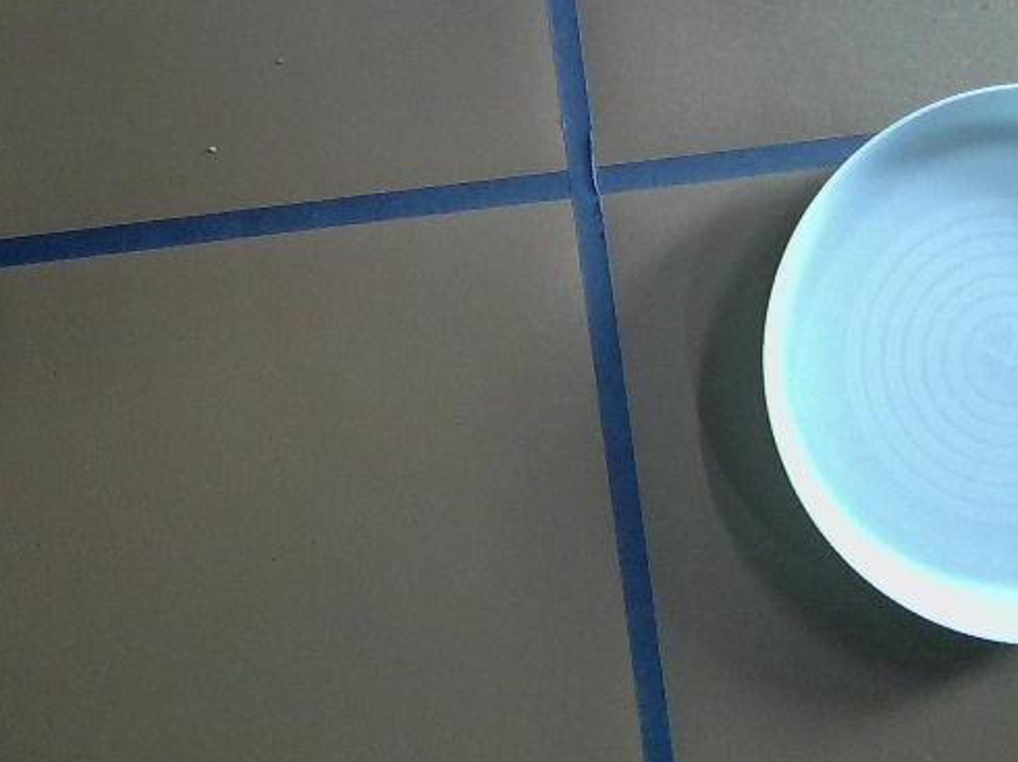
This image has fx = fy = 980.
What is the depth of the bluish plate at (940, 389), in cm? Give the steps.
Actual size ≈ 16.7 cm
Opposite edges: (907, 115), (907, 611)
Size in pixels = 611 - 115 = 496 px
Depth = focal length × actual size / size in pixels = 980 × 16.7 / 496 = 33.0 cm
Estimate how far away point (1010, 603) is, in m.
0.333
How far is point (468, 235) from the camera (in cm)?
35.0
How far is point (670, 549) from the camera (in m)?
0.347
